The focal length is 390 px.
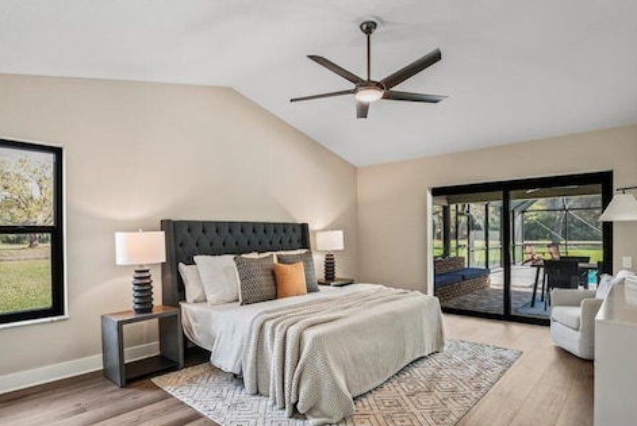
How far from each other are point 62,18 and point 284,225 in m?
3.37

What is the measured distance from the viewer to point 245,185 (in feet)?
16.5

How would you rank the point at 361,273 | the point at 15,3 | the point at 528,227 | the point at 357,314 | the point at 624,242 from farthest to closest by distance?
the point at 361,273 → the point at 528,227 → the point at 624,242 → the point at 357,314 → the point at 15,3

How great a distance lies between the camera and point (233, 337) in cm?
325

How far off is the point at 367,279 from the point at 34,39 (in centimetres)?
541

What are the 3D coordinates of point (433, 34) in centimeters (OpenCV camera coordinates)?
(98, -150, 339)

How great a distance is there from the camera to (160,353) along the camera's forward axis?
3994mm

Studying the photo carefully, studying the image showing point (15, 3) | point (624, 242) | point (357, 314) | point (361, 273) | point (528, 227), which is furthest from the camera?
point (361, 273)

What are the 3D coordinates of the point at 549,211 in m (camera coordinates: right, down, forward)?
(3.06, -0.01, 5.16)

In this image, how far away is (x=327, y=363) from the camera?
2.63 meters

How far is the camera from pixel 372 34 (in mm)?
3404

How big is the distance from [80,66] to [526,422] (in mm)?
4433

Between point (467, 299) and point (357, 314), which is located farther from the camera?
point (467, 299)

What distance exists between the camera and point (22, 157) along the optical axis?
3.40m

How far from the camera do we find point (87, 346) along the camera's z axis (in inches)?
142

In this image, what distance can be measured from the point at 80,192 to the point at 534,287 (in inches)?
220

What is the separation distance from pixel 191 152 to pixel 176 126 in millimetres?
314

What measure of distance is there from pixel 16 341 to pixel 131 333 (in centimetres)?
93

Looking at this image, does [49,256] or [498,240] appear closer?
[49,256]

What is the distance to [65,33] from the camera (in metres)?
2.81

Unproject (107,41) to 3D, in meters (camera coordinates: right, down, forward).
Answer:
(-1.62, -1.31, 3.06)

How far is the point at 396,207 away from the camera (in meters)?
6.38

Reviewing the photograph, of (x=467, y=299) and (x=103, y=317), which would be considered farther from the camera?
(x=467, y=299)
